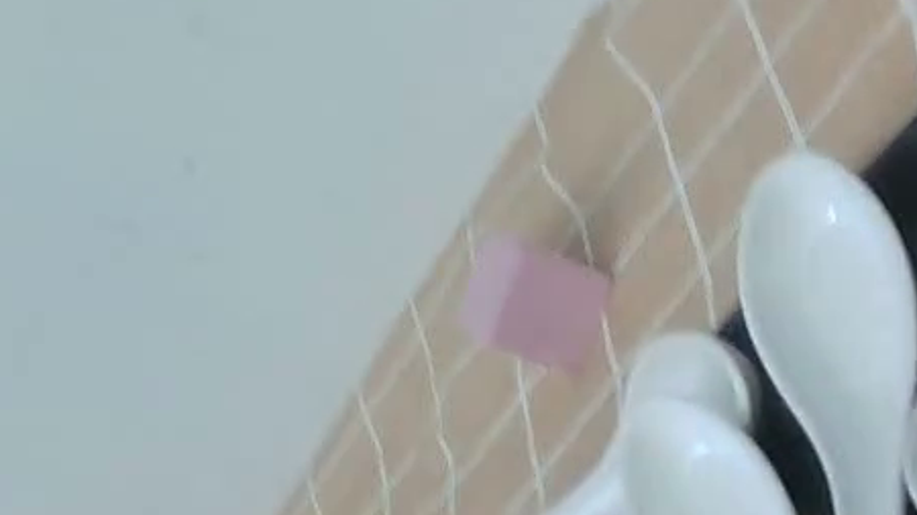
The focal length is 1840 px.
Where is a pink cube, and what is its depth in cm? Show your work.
Pixel: (541, 296)
Edge pixels: (472, 282), (600, 325)
Span in pixels = sqrt((600 - 472)^2 + (325 - 282)^2) = 135 px
Actual span ≈ 4.3 cm
Depth = focal length * actual span / span in pixels = 1840 * 4.3 / 135 = 58.6 cm
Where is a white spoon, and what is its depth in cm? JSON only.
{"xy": [820, 255], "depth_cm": 42.7}
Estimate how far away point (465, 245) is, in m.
0.697
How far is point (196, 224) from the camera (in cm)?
70.9
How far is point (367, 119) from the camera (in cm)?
68.5
